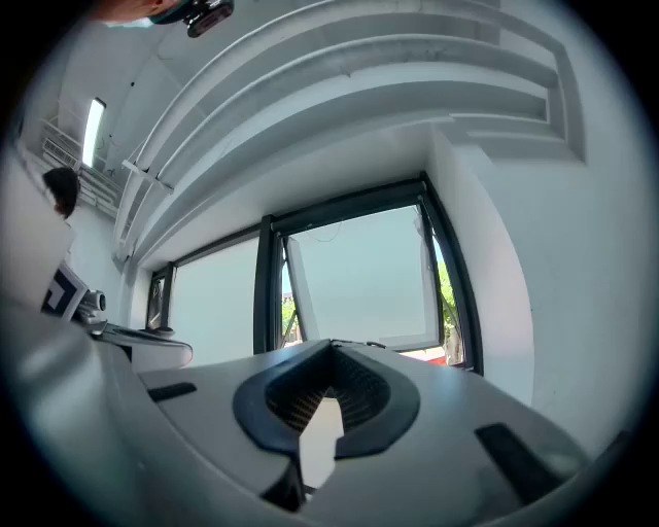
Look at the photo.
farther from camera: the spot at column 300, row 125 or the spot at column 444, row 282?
spot at column 444, row 282
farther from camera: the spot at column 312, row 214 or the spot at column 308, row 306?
spot at column 308, row 306
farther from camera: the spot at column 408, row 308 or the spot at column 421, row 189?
spot at column 408, row 308
